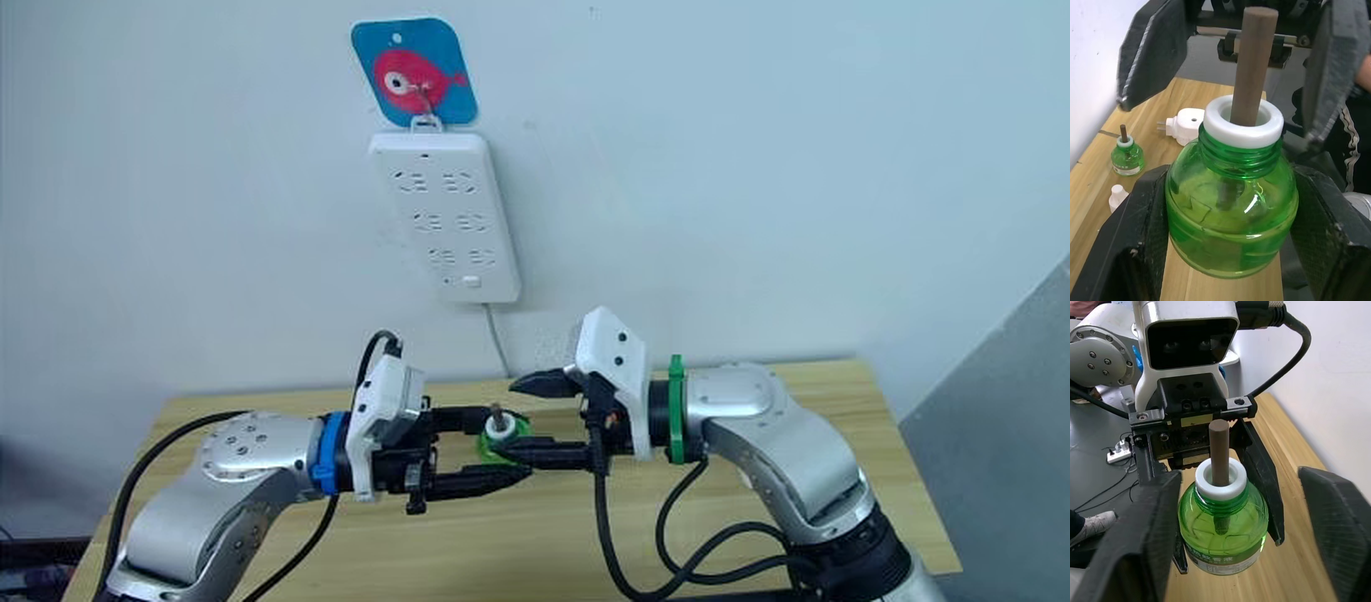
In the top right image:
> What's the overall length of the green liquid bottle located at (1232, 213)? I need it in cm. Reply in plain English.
Tip to tip, the green liquid bottle located at (1232, 213) measures about 5.7 centimetres.
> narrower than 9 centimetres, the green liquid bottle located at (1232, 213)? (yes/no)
Yes
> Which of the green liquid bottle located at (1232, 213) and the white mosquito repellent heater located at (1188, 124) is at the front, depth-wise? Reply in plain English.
Checking the green liquid bottle located at (1232, 213) against the white mosquito repellent heater located at (1188, 124), the one with less depth is the green liquid bottle.
